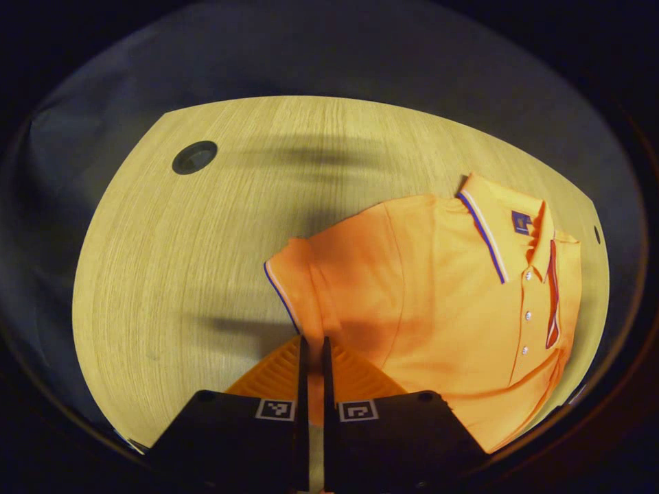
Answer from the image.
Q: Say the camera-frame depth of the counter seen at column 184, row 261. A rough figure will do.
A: Roughly 6in from the viewpoint.
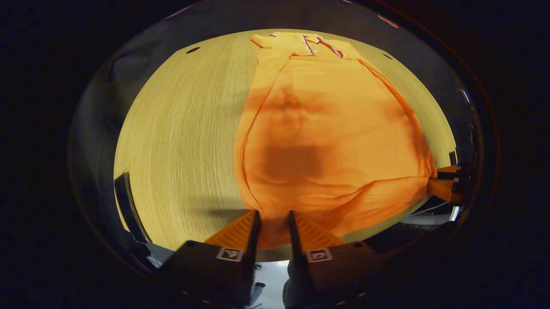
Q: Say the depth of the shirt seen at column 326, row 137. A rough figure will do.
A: Roughly 7in from the viewpoint.
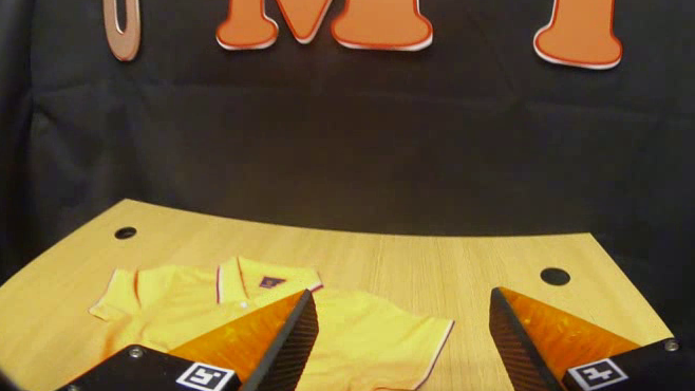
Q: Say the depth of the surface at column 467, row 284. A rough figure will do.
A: Roughly 19in from the viewpoint.
